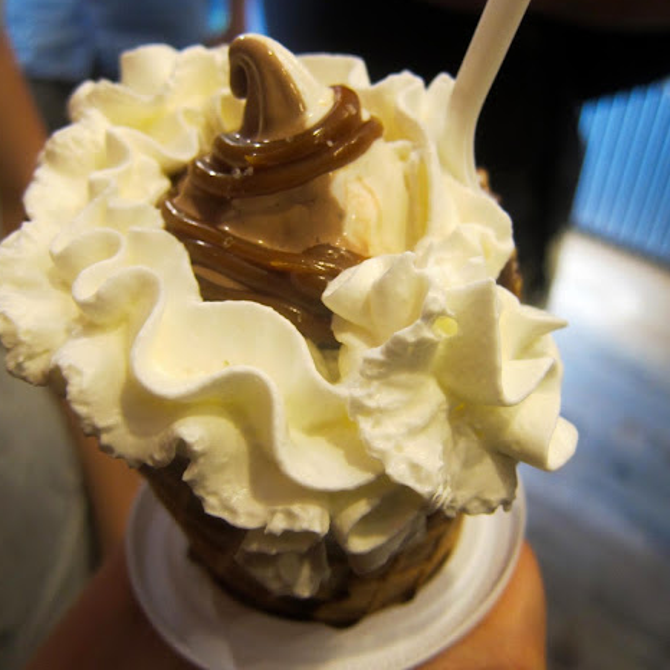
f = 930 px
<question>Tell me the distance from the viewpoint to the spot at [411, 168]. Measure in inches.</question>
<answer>6.6in</answer>
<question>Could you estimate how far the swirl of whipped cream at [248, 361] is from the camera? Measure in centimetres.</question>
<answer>14.9cm</answer>
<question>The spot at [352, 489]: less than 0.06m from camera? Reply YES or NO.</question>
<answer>NO</answer>
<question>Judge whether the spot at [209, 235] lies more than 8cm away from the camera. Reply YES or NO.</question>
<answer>YES</answer>
